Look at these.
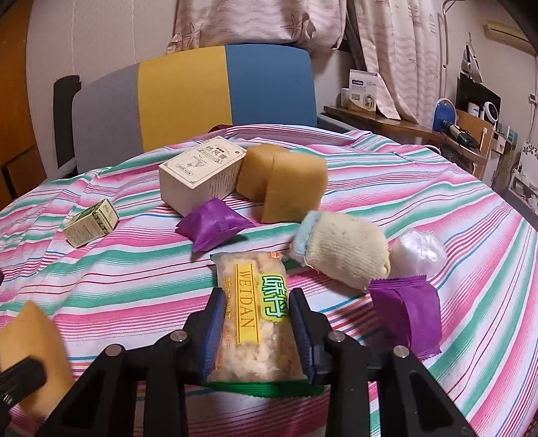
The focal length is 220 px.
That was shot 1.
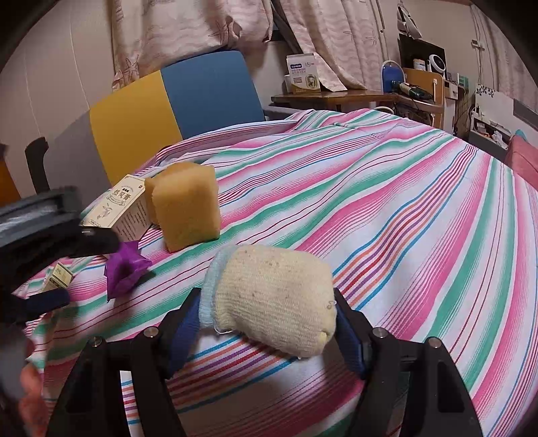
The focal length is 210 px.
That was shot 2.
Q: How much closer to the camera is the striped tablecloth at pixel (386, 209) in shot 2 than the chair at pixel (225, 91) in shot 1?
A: 60 centimetres
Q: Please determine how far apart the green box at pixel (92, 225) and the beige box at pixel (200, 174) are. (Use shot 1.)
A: 13 centimetres
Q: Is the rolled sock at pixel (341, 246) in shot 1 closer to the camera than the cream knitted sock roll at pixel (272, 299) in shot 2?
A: No
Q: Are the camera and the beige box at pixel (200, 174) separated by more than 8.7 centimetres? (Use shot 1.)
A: Yes
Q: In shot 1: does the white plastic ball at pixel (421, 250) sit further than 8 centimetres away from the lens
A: Yes
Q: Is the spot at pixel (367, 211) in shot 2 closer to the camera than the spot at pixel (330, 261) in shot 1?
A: No
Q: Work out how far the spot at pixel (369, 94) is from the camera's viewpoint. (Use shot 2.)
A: 74 centimetres
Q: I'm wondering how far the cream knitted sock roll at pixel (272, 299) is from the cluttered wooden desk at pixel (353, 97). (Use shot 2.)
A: 94 centimetres
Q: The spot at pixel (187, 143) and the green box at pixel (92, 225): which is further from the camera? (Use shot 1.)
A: The spot at pixel (187, 143)
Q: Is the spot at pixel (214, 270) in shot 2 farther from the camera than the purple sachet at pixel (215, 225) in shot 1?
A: No
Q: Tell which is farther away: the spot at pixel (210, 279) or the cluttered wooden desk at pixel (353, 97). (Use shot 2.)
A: The cluttered wooden desk at pixel (353, 97)
